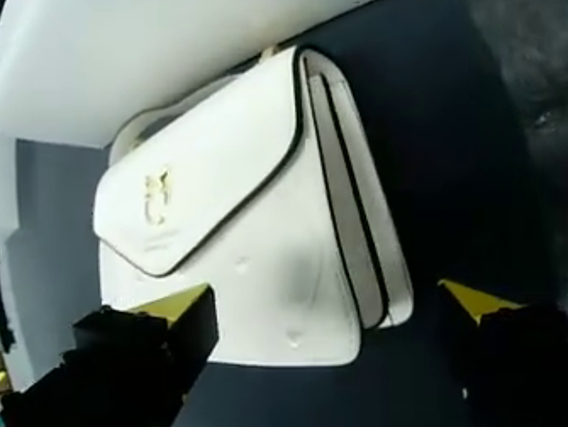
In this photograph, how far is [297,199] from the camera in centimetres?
13.0

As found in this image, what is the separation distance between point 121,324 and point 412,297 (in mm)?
128

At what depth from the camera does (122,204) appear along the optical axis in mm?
208

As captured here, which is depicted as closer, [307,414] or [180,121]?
[180,121]

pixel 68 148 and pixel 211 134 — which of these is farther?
pixel 68 148

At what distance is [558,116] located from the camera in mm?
117

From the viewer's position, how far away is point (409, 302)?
15.8cm

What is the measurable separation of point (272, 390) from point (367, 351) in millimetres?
82

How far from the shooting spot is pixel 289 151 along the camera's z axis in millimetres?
130

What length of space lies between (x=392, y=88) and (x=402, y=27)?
0.111 ft

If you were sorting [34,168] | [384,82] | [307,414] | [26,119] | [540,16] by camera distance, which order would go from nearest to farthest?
[540,16]
[384,82]
[307,414]
[26,119]
[34,168]

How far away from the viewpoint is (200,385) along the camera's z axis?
27.1 cm

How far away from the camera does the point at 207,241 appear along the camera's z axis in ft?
0.521

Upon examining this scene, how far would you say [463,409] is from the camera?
0.149 m

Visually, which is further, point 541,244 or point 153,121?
point 153,121

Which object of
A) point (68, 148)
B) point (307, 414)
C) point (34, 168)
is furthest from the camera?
point (34, 168)

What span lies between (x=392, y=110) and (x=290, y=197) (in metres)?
0.075

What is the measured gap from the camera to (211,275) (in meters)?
0.158

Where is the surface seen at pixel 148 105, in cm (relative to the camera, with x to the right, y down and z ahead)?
(-11.3, -8.3, 26.9)

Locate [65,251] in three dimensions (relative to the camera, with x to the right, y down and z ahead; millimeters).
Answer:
(-316, 67, 451)

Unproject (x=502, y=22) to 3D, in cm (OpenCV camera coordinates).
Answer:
(10.2, -8.6, 12.7)

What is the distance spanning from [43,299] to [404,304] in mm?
681

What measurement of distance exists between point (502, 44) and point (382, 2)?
7.1cm
